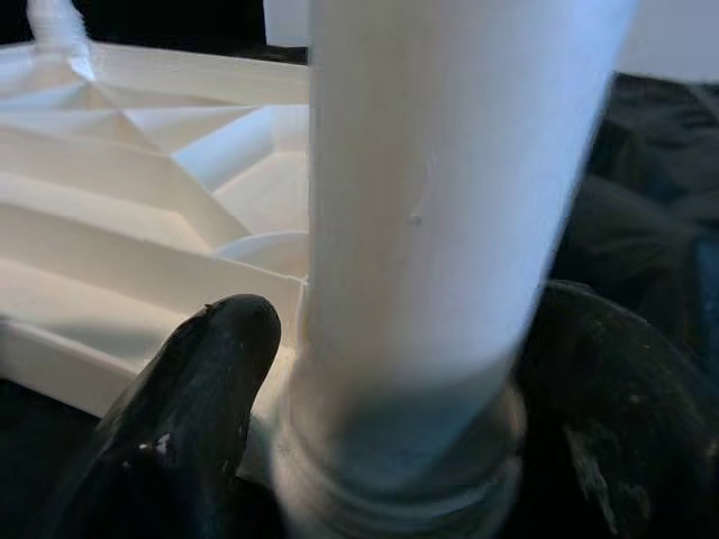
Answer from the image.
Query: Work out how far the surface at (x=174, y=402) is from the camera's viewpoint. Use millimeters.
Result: 60 mm.
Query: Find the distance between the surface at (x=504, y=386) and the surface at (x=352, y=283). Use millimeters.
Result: 33 mm.
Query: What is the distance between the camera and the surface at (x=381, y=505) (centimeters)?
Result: 7.2 cm.
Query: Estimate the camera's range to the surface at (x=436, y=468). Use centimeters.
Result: 7.2 cm.
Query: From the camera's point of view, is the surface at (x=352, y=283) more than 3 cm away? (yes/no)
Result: Yes.
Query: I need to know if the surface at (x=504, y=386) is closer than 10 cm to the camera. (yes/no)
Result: Yes.
